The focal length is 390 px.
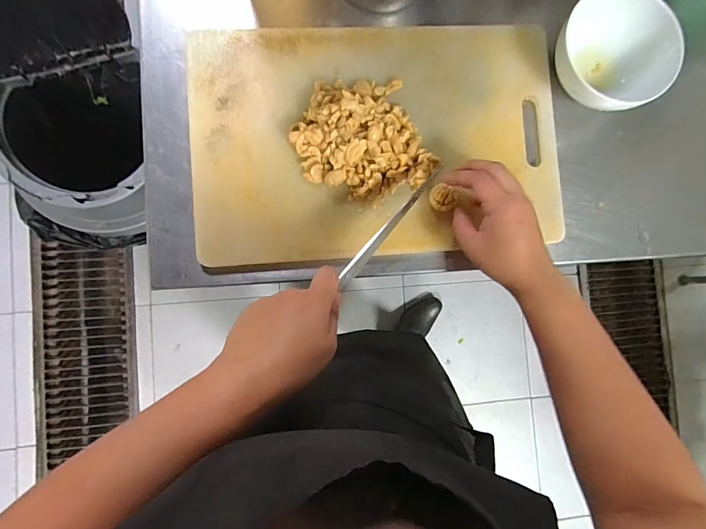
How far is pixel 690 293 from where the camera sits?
1.429 meters

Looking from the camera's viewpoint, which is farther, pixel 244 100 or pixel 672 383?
pixel 672 383

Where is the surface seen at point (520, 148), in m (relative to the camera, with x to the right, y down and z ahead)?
(0.191, -0.132, 0.444)

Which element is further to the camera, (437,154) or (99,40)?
(99,40)

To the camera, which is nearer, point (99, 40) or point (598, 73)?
point (598, 73)

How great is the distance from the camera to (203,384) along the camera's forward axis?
270mm

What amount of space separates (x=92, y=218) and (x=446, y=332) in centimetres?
105.4

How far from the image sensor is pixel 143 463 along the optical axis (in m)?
0.236

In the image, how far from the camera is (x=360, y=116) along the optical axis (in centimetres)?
39.2

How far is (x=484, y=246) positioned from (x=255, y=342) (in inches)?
8.85

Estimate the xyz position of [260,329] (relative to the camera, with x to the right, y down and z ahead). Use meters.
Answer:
(-0.072, 0.050, 0.298)

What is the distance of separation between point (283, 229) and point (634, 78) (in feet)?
1.412

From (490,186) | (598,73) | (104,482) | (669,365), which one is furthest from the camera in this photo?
(669,365)

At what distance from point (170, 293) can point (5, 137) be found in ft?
2.160

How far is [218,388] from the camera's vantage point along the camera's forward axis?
10.46 inches

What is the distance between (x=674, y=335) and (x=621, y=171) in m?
1.347

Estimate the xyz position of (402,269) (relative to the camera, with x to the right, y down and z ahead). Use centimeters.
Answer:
(5.5, 0.5, 43.1)

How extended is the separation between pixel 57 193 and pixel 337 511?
743 millimetres

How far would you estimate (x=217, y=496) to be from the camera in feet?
0.662

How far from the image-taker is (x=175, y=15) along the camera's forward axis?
434 mm

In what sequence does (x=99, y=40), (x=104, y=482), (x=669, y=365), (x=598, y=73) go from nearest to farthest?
(x=104, y=482), (x=598, y=73), (x=99, y=40), (x=669, y=365)

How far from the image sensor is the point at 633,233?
0.460 meters

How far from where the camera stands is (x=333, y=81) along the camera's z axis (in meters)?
0.427
